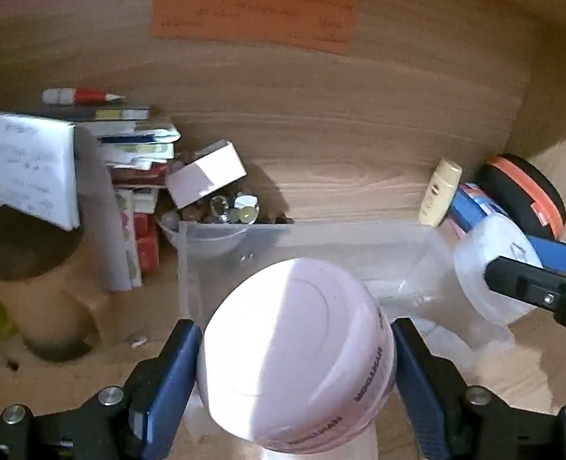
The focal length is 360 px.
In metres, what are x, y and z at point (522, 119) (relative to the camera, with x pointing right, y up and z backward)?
(0.373, 0.176, -0.448)

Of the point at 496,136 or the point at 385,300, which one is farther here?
the point at 496,136

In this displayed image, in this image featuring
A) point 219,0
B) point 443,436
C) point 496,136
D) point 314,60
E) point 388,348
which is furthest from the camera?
point 496,136

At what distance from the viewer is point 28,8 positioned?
225 mm

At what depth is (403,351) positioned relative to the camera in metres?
0.096

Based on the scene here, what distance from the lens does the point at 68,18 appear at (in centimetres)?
24.9

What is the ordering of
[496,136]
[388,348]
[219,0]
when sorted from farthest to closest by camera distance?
[496,136]
[219,0]
[388,348]

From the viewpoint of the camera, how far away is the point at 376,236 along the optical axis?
1.141ft

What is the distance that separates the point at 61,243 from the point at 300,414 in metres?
0.200

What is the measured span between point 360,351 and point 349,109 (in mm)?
362

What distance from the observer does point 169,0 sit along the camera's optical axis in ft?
0.893

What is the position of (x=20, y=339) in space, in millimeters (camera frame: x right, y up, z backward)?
(-238, -97, -247)

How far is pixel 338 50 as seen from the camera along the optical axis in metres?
0.348

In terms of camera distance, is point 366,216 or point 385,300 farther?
point 366,216

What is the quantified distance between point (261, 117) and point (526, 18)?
411 millimetres

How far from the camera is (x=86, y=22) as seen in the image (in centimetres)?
25.8

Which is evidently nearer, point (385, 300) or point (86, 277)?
point (86, 277)

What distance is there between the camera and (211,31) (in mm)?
303

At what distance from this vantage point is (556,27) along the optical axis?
1.124 feet

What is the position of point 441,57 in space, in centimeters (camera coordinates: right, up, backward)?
(19.5, 21.6, -37.7)

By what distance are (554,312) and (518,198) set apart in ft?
1.120

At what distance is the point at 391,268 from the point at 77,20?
16.65 inches

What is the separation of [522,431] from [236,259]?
11.31 inches
